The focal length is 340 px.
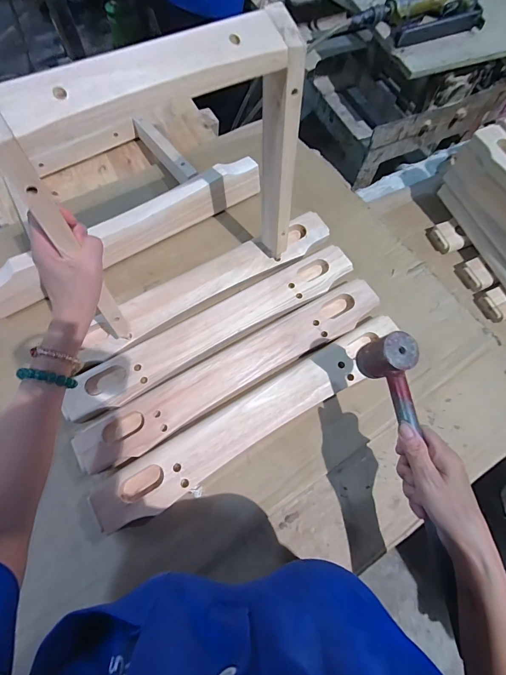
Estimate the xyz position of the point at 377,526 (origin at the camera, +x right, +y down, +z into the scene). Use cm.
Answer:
(16.8, 25.4, 45.7)

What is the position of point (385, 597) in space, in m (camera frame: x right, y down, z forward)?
(0.422, 0.830, 1.081)

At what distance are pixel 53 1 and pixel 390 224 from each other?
57.11 inches

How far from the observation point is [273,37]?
1.032ft

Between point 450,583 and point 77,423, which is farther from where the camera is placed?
point 77,423

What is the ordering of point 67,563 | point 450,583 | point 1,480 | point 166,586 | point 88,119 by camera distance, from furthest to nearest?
point 88,119 → point 67,563 → point 450,583 → point 1,480 → point 166,586

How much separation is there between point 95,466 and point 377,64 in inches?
39.94

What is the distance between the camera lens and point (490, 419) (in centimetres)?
50.9

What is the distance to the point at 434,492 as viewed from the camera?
32.1 centimetres

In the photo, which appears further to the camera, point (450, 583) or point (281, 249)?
point (281, 249)

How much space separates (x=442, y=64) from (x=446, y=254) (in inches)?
13.74

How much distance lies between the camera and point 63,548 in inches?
17.08

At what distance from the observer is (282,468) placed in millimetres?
472

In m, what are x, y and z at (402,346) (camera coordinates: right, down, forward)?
(0.166, 0.010, 0.378)

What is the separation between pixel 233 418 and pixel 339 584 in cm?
23.8

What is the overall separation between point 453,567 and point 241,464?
259mm

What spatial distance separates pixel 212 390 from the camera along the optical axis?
48.4cm

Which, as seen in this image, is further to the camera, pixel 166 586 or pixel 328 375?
pixel 328 375

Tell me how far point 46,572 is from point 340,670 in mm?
395

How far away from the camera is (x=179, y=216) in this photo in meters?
0.576

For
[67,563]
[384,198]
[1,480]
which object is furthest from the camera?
[384,198]

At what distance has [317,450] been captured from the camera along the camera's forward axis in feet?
1.574

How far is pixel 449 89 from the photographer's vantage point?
2.253 ft
